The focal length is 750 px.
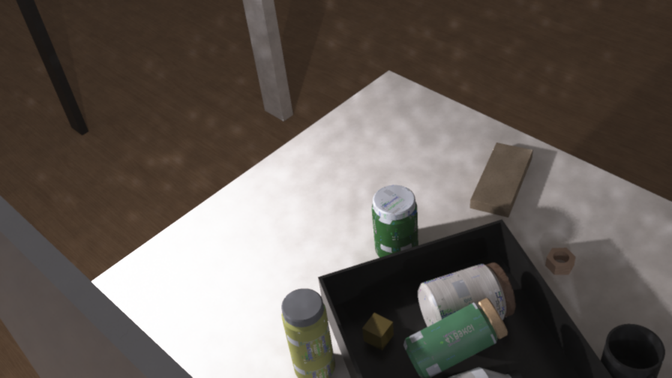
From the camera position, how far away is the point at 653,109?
2.66 metres

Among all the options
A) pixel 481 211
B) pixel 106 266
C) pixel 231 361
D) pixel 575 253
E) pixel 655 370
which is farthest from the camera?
pixel 106 266

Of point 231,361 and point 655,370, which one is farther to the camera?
point 231,361

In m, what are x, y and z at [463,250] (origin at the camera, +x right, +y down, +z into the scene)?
(0.200, 0.097, 1.175)

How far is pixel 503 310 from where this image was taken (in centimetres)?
106.2

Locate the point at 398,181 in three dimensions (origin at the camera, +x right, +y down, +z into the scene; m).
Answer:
(0.113, -0.014, 1.353)

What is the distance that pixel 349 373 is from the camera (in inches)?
42.08

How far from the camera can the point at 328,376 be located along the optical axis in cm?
106.5

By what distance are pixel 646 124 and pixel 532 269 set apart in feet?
5.71

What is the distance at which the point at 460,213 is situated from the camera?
128.2cm

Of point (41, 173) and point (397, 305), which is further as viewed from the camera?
point (41, 173)

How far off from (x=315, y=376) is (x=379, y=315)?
0.490 ft

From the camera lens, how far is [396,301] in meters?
1.16

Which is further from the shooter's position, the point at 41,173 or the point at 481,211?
the point at 41,173

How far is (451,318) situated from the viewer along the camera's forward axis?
1007 mm

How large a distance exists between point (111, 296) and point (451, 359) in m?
0.57

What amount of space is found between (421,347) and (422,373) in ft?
0.11

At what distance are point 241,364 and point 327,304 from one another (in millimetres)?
155

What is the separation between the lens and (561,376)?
40.89 inches

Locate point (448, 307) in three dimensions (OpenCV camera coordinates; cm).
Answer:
(15.6, 16.4, 104.4)

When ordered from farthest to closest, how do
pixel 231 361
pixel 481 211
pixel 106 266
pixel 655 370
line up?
pixel 106 266
pixel 481 211
pixel 231 361
pixel 655 370

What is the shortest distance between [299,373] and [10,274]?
18.30 inches

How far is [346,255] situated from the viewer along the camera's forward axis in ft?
4.06
